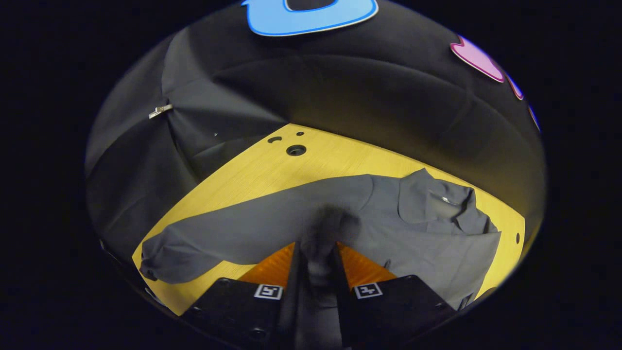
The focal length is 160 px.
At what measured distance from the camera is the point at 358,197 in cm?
27.8

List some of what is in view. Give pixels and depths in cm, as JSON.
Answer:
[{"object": "pinched sleeve", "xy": [327, 224], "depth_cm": 24.1}]

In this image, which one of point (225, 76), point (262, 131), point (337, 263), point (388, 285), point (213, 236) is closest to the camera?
point (388, 285)

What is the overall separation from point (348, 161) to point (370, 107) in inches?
6.18

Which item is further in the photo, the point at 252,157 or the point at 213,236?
the point at 252,157

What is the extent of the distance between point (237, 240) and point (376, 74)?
0.428 metres

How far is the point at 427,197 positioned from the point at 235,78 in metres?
0.615

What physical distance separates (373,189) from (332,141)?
8.64 inches

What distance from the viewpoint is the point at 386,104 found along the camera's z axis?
0.269 metres

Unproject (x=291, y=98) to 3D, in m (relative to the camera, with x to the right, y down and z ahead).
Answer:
(-0.058, -0.256, 0.384)

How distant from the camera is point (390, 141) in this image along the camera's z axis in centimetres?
36.1

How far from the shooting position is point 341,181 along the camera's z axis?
1.021 ft

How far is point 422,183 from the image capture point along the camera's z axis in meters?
0.278

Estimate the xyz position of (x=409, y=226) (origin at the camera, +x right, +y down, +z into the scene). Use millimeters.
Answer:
(169, 94, 222)

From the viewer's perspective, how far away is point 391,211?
0.250 metres

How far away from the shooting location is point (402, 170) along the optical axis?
0.333 m

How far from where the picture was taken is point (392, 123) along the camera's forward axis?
1.003 feet

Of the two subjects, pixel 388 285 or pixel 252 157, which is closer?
pixel 388 285
